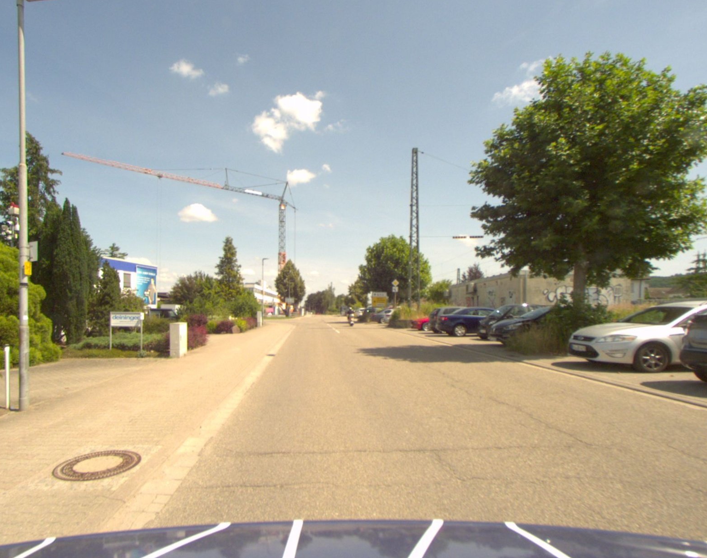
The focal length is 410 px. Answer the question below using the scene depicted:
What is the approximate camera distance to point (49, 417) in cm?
566

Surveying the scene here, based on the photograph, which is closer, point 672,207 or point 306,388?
point 306,388

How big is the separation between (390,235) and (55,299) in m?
35.6

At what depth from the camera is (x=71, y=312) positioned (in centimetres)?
1332

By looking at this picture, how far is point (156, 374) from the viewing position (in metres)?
9.96

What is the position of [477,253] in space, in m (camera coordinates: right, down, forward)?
(4.15, -0.83, 15.18)

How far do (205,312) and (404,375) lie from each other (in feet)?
83.7

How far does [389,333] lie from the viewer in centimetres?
2601

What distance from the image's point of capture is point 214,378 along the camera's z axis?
935 cm

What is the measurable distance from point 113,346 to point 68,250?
146 inches

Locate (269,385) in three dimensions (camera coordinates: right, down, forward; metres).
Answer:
(-1.89, 2.35, 8.74)

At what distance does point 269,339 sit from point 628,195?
15.5 meters

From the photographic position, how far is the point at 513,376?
10.0m

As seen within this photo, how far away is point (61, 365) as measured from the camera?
449 inches

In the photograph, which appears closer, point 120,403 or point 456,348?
point 120,403

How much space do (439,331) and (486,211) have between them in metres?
8.00

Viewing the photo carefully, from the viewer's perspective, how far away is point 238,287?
39850 millimetres

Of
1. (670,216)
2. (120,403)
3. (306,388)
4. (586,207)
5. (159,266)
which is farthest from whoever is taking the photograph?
(159,266)

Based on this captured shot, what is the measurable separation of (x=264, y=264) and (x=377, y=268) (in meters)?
11.8

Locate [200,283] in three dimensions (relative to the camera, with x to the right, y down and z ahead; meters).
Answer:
(-16.03, 0.47, 41.22)

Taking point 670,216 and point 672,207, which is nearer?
point 672,207

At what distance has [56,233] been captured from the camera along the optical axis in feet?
43.9

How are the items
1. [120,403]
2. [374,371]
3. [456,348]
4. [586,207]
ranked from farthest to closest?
1. [456,348]
2. [586,207]
3. [374,371]
4. [120,403]
